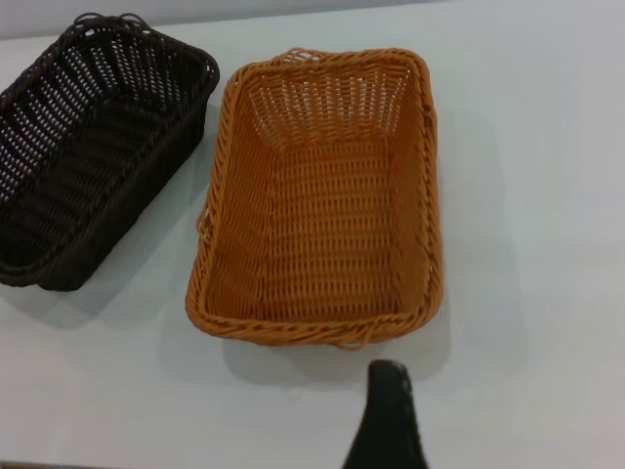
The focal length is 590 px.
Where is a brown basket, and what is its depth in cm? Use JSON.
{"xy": [319, 253], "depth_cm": 54.6}
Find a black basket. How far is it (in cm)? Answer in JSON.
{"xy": [103, 117], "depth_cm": 69.3}
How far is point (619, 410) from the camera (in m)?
0.441
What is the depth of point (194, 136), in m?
0.631
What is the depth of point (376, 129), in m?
0.603
